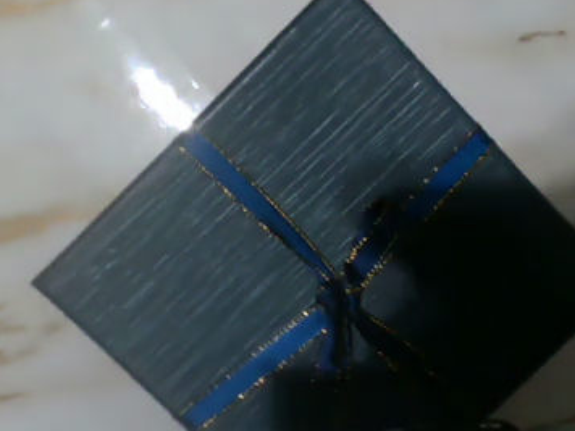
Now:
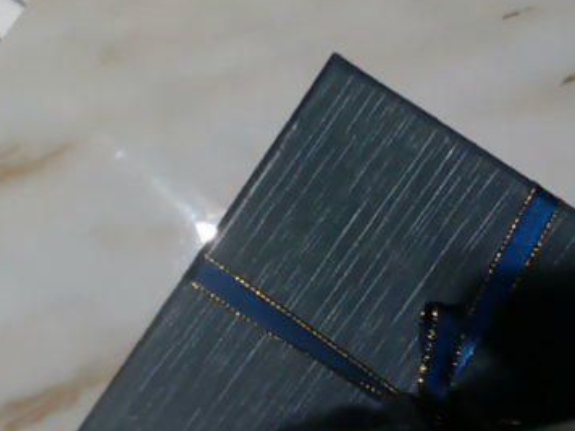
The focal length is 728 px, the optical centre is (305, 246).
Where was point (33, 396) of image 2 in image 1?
[2, 219]
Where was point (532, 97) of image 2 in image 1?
[490, 47]
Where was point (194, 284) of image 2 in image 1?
[182, 149]
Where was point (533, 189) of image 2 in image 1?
[475, 128]
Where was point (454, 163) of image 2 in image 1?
[418, 94]
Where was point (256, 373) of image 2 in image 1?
[220, 233]
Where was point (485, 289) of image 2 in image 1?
[419, 201]
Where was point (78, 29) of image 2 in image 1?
out of view
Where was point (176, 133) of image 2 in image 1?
[173, 7]
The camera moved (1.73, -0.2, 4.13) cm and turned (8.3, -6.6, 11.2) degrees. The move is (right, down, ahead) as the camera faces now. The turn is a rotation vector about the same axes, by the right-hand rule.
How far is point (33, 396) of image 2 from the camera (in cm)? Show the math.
In image 1: (2, 219)
Lens distortion: small
With the camera's turn undone = (2, 219) rotated by (-8.3, 6.6, -11.2) degrees = (104, 373)
Shift in x = 104 - 33 = 71 px
Pixels from centre = 104 - 305 = -201 px
Depth = (focal length * move right - pixels from centre * move ahead) / shift = (728 * 1.73 - (-201) * 4.13) / 71 = (1259.44 - (-830.13)) / 71 = 2089.57 / 71 = 29.4 cm
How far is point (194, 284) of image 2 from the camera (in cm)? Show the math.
In image 1: (182, 149)
Lens distortion: small
With the camera's turn undone = (182, 149) rotated by (-8.3, 6.6, -11.2) degrees = (261, 272)
Shift in x = 261 - 194 = 67 px
Pixels from centre = 261 - 305 = -44 px
Depth = (focal length * move right - pixels from centre * move ahead) / shift = (728 * 1.73 - (-44) * 4.13) / 67 = (1259.44 - (-181.72)) / 67 = 1441.16 / 67 = 21.5 cm
